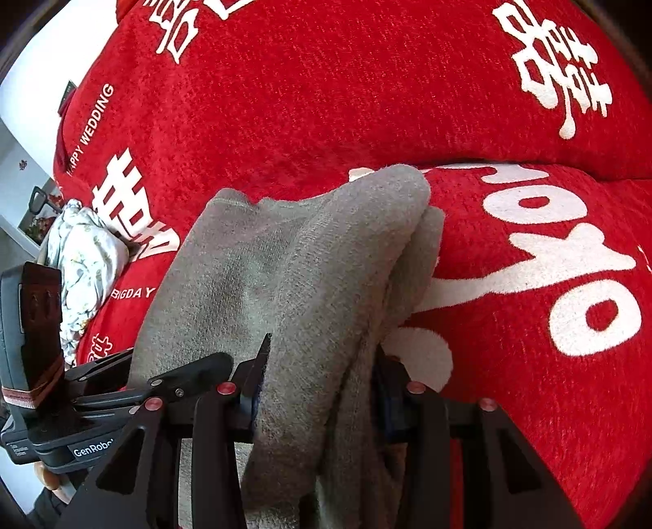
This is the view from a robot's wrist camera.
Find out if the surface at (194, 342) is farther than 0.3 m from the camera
no
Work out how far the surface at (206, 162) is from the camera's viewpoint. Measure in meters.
0.319 m
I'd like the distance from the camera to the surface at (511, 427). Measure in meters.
0.052 m
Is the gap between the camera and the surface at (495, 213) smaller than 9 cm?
no
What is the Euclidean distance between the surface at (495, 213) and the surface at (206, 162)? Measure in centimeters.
37.9 cm
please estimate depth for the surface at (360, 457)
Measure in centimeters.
7.3 cm
